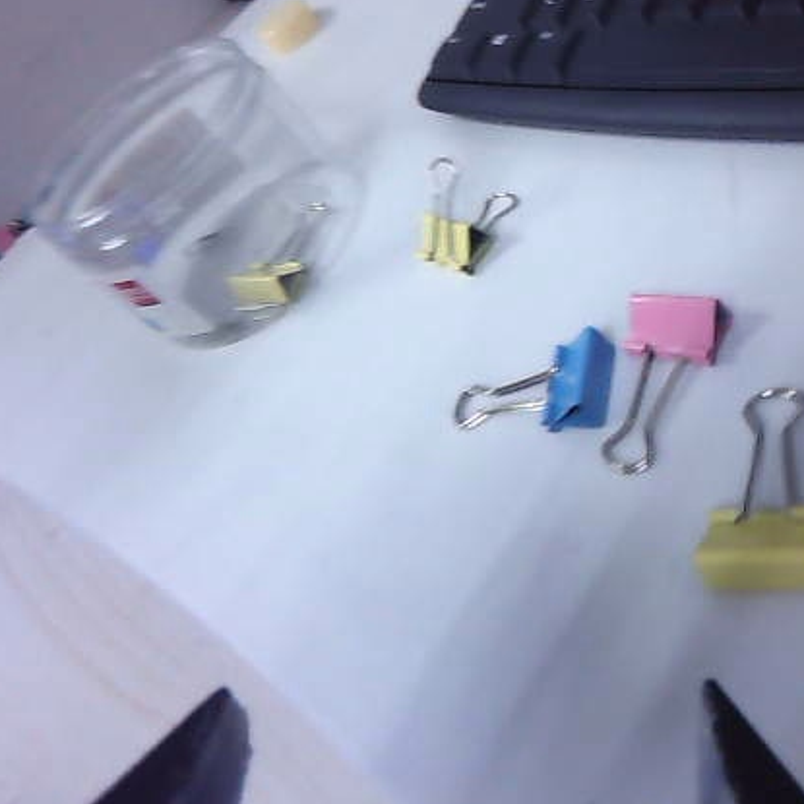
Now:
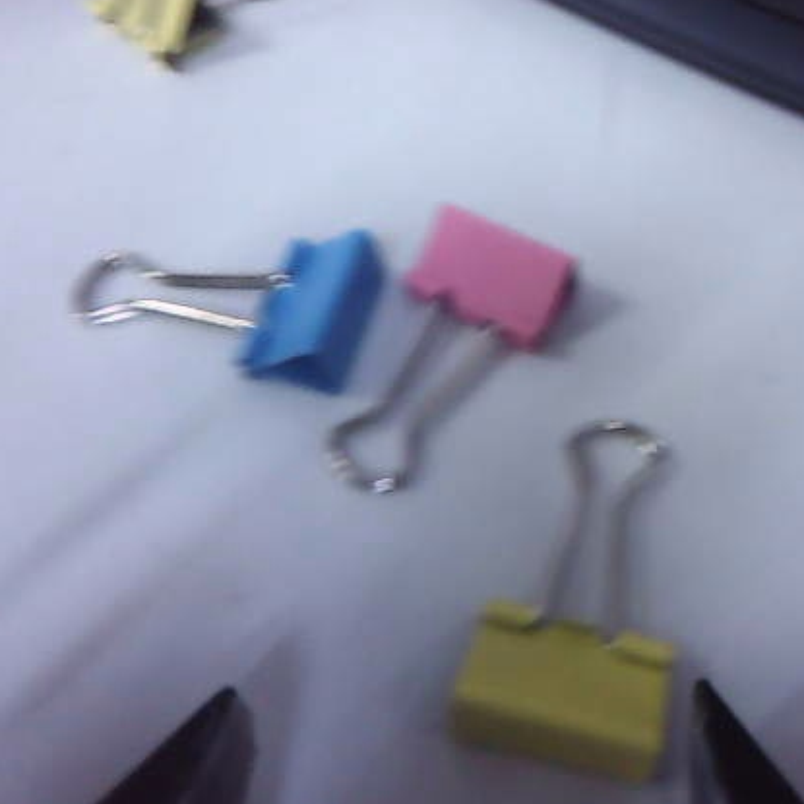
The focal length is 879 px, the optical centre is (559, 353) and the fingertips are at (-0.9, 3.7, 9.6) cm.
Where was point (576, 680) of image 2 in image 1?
[769, 538]
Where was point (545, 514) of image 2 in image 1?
[736, 454]
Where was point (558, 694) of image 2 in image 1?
[757, 546]
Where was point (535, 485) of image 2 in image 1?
[727, 441]
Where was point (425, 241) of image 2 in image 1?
[628, 320]
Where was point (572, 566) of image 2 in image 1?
[758, 478]
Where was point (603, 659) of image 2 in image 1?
[784, 522]
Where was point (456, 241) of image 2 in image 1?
[645, 314]
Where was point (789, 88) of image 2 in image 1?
out of view
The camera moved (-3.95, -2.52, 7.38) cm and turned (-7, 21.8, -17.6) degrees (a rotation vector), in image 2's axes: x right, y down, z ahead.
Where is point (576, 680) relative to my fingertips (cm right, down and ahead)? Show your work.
In image 1: (769, 538)
Lens distortion: small
Without the rotation = (769, 538) rotated by (7, -21.8, 17.6) degrees = (386, 430)
Shift in y = 430 - 680 = -250 px
Pixels from centre = 430 - 353 = 77 px
Depth = (focal length * move down - pixels from centre * move ahead) / shift = (879 * (-2.52) - 77 * 7.38) / (-250) = (-2215.08 - 568.26) / (-250) = -2783.34 / (-250) = 11.1 cm
Right of the camera = (x - centre x) * depth / focal length = (576 - 559) * 11.1 / 879 = 0.2 cm
Down from the camera = (y - centre y) * depth / focal length = (680 - 353) * 11.1 / 879 = 4.1 cm
From the fingertips = (right, down, depth) - fingertips = (0.2, 4.1, 11.1) - (-0.9, 3.7, 9.6) = (1.1, 0.4, 1.5) cm
Would closing now pinch that exact spot? maybe
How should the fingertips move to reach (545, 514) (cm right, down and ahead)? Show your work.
In image 1: (736, 454)
Lens distortion: small
Without the rotation = (736, 454) rotated by (7, -21.8, 17.6) degrees = (380, 344)
Shift in y = 344 - 514 = -170 px
Pixels from centre = 344 - 353 = -9 px
Depth = (focal length * move down - pixels from centre * move ahead) / shift = (879 * (-2.52) - (-9) * 7.38) / (-170) = (-2215.08 - (-66.42)) / (-170) = -2148.66 / (-170) = 12.6 cm
Right of the camera = (x - centre x) * depth / focal length = (545 - 559) * 12.6 / 879 = -0.2 cm
Down from the camera = (y - centre y) * depth / focal length = (514 - 353) * 12.6 / 879 = 2.3 cm
From the fingertips = (right, down, depth) - fingertips = (-0.2, 2.3, 12.6) - (-0.9, 3.7, 9.6) = (0.7, -1.4, 3.0) cm
Would closing now pinch that exact spot? no
